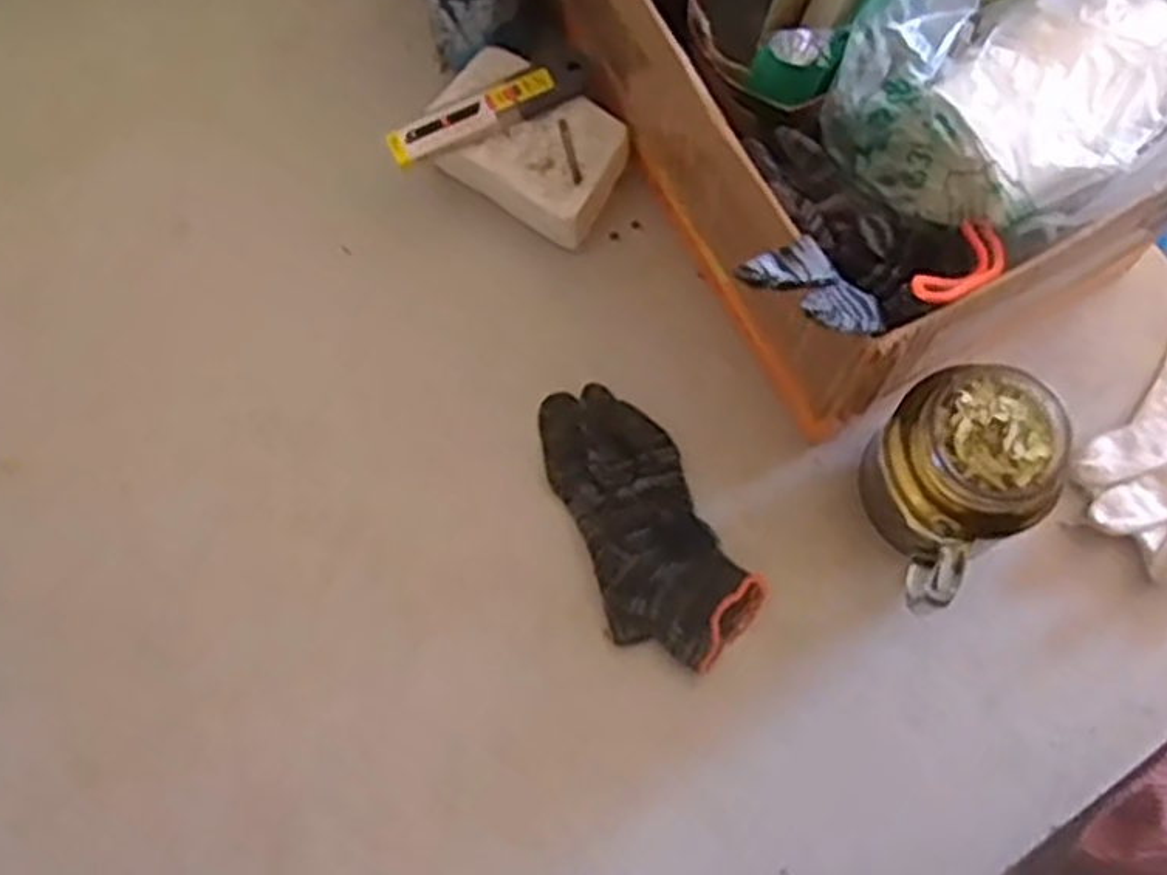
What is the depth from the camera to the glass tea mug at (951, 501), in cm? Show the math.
Edge pixels: (881, 538), (1050, 386)
Actual size across the line of sight ≈ 11.7 cm
Apparent size = √((1050 - 881)² + (538 - 386)²) = 227 px
Focal length ≈ 1070 px
Distance = focal length · actual size / apparent size = 1070 · 11.7 / 227 = 55.1 cm
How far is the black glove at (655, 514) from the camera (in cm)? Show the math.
Edge pixels: (548, 394), (716, 660)
Actual size across the line of sight ≈ 17.7 cm
Apparent size = √((716 - 548)² + (660 - 394)²) = 315 px
Distance = focal length · actual size / apparent size = 1070 · 17.7 / 315 = 60.1 cm
